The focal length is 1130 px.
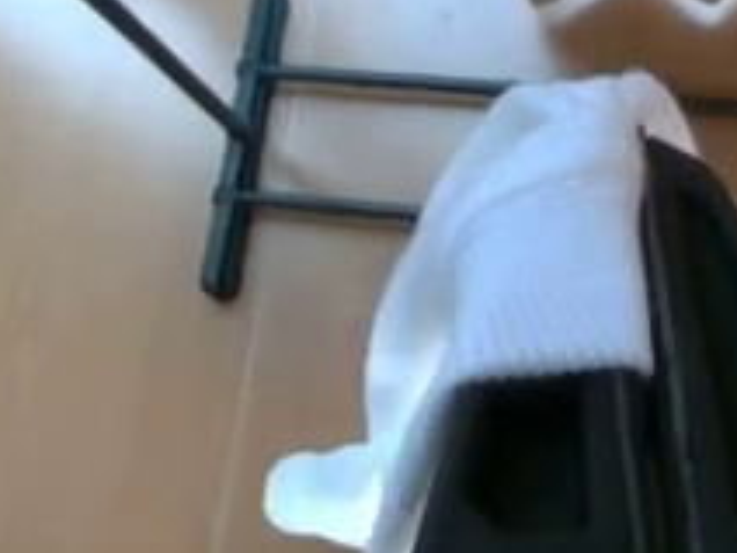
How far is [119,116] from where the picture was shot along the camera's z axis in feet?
5.100

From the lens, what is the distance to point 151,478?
4.740ft

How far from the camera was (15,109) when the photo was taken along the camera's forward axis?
1.598m

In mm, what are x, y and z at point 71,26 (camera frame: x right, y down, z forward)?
(-395, -341, 1594)

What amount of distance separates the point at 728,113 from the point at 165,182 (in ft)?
2.380

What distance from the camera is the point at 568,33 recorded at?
54.70 inches

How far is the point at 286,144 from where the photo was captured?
4.869 ft

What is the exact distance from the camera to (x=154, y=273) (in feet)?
4.923

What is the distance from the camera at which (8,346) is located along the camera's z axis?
5.023 ft

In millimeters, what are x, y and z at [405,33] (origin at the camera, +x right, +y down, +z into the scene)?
(52, -311, 1443)

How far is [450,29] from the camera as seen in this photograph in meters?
1.427

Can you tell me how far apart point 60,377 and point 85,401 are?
4.7cm

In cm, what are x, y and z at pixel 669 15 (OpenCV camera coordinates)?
(37.5, -32.3, 135.8)

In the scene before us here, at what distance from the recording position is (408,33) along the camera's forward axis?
144.2 centimetres
